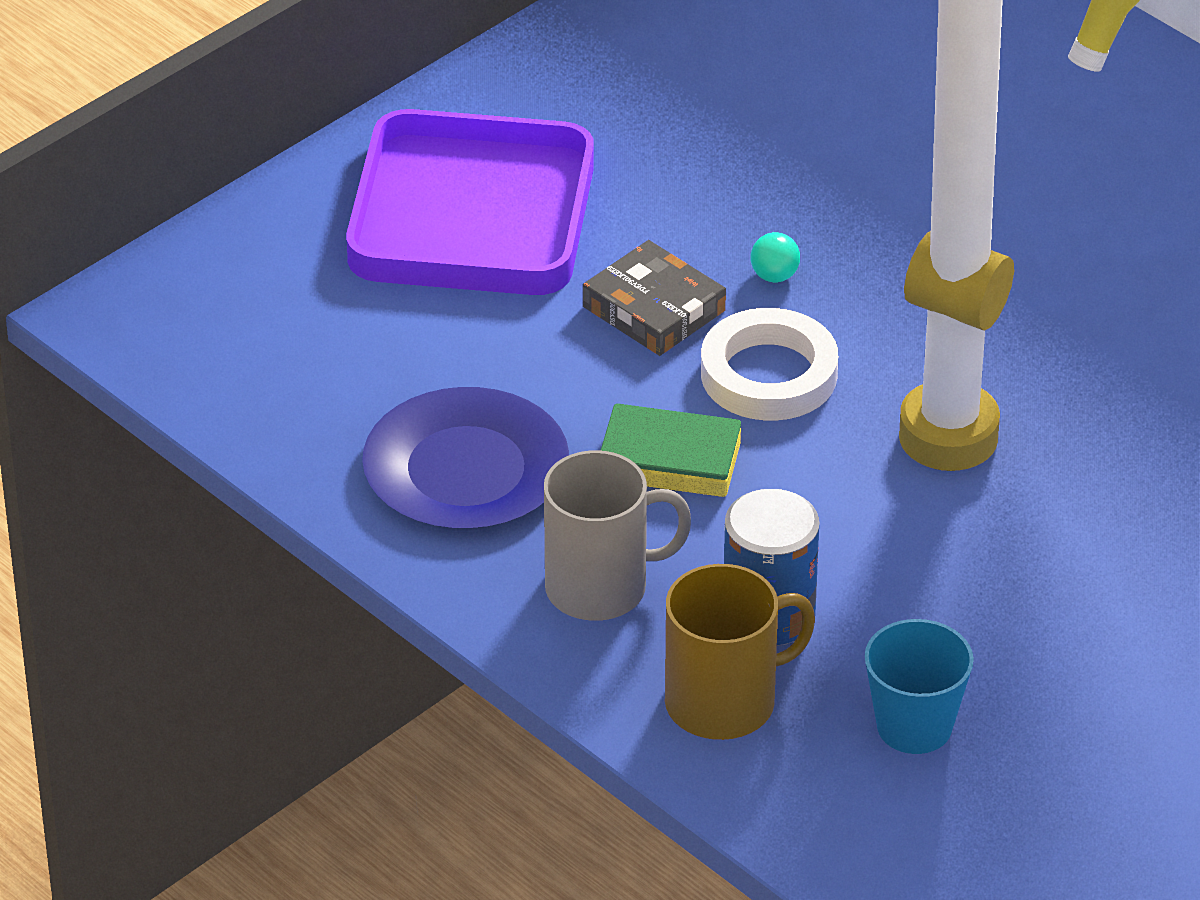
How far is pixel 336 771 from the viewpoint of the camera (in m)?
4.770

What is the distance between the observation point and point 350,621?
4652mm

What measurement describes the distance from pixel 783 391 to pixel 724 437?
0.077 meters

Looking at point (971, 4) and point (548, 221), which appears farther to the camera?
point (548, 221)

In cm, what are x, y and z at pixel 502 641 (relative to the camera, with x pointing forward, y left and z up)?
(375.1, 7.8, -15.2)

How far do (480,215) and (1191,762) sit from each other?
86.1cm

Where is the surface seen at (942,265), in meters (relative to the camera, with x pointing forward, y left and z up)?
(3.765, -0.273, 0.147)

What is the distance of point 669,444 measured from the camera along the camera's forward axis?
3881 millimetres

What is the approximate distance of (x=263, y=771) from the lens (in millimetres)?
4674

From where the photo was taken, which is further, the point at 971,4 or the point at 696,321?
the point at 696,321

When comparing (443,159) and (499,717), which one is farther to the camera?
(499,717)

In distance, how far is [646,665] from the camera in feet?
12.242

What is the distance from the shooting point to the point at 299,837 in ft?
15.438

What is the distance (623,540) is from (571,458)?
82 millimetres

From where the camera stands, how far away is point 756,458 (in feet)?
12.815

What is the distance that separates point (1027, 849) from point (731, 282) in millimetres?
690

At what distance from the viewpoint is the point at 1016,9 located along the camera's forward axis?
434.8cm
